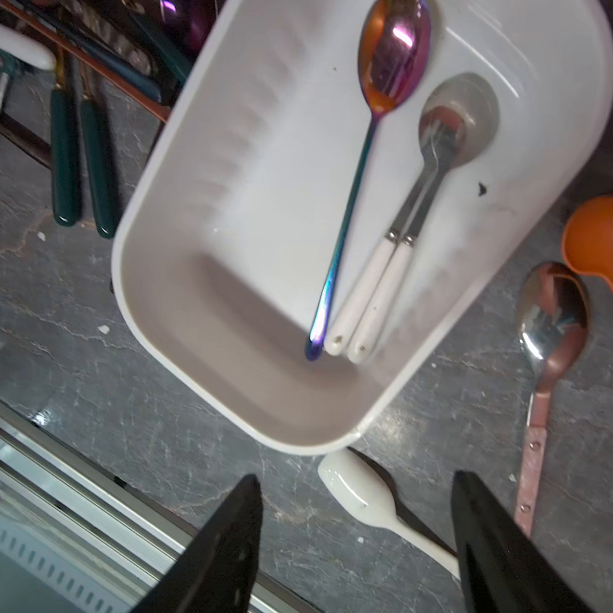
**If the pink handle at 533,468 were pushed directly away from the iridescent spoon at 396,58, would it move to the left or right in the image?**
right

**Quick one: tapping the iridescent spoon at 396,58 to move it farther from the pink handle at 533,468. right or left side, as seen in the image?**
right

